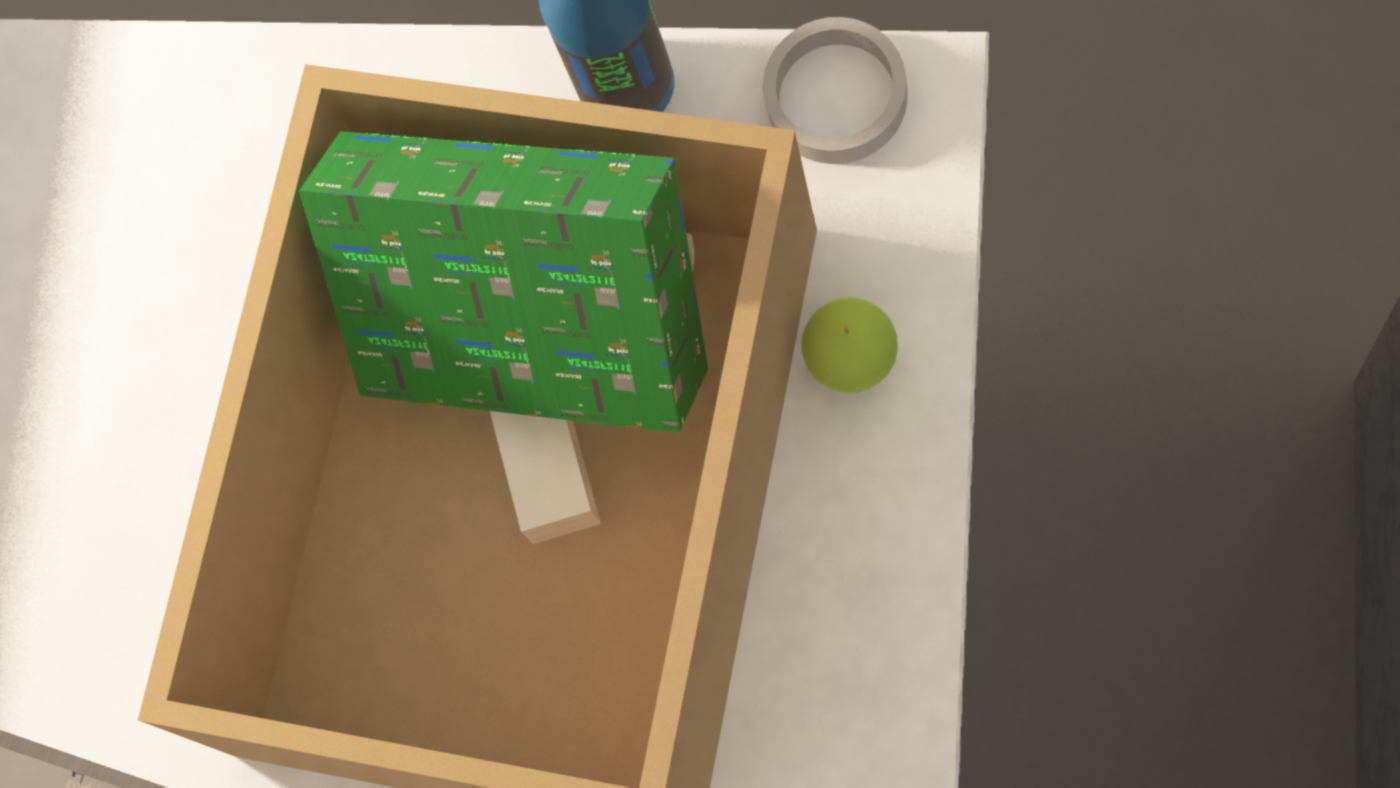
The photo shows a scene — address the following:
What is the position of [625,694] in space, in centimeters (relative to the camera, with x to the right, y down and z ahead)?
(-4.6, 18.6, 142.3)

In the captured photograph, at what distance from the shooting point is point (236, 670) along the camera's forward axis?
1.39 m

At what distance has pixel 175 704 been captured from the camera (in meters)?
1.28

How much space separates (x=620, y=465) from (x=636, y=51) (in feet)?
0.85

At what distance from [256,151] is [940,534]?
0.53m

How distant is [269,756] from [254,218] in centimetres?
37.9

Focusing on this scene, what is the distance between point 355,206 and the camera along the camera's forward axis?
1.33 metres

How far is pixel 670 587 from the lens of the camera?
1438mm

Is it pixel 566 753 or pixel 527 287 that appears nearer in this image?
pixel 527 287

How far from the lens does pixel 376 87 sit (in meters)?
1.37

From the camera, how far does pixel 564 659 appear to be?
1.43m

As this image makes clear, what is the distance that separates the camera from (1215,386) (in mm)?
2276

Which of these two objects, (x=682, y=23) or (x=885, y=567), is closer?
(x=885, y=567)

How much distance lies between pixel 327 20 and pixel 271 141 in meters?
0.99

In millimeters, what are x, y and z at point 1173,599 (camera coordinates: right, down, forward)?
(458, 199, 2225)

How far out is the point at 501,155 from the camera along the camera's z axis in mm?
1333

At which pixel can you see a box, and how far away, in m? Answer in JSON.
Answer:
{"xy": [510, 278], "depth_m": 1.328}
